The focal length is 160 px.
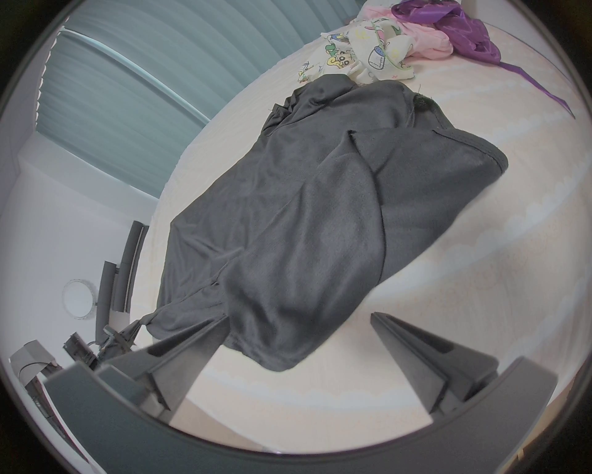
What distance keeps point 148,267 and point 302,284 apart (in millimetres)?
715

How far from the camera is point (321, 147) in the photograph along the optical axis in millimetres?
169

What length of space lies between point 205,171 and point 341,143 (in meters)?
0.42

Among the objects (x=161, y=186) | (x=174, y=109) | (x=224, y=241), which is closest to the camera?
(x=224, y=241)

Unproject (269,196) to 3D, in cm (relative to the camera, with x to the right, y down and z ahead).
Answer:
(-3.1, -4.9, 18.8)

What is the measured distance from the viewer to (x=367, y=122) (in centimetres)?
14.4

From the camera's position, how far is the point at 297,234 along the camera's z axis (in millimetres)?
148

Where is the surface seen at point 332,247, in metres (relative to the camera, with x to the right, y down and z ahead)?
(0.029, 0.008, 0.125)

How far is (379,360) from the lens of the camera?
0.08 metres

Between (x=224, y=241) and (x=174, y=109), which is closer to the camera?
(x=224, y=241)

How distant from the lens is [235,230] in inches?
8.12

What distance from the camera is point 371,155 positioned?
0.13 meters

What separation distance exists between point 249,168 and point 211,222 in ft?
0.37

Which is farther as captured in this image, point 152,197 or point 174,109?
point 152,197

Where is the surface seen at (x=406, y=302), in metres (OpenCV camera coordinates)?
(0.071, 0.042, 0.085)

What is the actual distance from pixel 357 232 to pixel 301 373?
4.73 inches

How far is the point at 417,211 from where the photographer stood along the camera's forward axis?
0.319 feet

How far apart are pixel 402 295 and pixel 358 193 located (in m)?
0.08

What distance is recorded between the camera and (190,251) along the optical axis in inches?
10.67

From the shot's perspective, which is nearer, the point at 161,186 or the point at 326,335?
the point at 326,335

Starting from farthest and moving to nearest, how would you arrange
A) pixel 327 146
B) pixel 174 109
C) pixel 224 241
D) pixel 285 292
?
pixel 174 109
pixel 224 241
pixel 327 146
pixel 285 292

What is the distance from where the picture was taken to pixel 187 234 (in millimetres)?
300

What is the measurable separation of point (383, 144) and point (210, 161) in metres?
0.46
